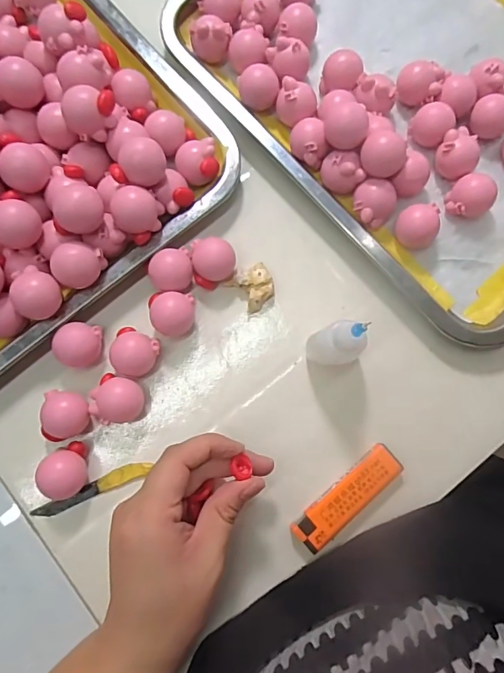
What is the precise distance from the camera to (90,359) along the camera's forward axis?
0.971 ft

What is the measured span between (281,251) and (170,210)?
0.275 ft

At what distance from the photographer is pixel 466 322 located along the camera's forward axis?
317mm

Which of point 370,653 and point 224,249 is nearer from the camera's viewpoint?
point 370,653

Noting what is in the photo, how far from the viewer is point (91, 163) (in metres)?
0.305

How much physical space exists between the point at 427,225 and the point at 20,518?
0.336m

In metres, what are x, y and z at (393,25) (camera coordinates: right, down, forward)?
(0.114, -0.250, 0.361)

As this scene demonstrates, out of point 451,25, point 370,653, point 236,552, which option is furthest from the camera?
point 451,25

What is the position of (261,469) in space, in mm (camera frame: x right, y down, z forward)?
(6, 79, 266)

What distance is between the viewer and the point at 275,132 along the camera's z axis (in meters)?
0.334

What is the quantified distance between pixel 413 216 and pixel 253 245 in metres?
0.113

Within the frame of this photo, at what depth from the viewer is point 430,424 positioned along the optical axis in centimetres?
31.0

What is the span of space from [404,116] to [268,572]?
13.52 inches

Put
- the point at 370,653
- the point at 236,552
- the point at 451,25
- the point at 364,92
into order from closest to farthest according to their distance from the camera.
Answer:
1. the point at 370,653
2. the point at 236,552
3. the point at 364,92
4. the point at 451,25

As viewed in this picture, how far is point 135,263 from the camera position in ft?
0.980

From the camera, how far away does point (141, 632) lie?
0.216 metres

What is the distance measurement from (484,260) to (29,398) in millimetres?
337

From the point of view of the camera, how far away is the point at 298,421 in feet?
1.009

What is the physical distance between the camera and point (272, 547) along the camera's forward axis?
29.0cm

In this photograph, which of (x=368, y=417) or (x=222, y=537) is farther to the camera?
(x=368, y=417)

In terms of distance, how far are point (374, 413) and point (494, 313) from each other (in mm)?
112

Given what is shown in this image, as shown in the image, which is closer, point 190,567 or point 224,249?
point 190,567

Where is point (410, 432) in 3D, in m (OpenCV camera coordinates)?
(0.109, 0.066, 0.310)
